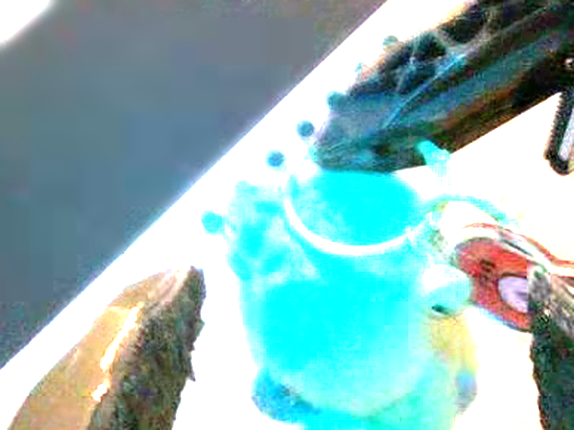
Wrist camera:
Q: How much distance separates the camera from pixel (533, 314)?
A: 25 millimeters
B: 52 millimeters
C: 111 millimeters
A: C
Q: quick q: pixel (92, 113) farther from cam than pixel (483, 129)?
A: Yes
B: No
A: A
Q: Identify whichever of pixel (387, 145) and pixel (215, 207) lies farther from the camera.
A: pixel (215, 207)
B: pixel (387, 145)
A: A
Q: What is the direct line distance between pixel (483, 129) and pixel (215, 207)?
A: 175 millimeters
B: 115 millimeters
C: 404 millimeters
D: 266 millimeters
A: C
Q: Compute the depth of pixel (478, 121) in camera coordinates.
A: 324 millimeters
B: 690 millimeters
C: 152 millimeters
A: C
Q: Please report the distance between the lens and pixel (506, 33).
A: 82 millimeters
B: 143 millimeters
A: B
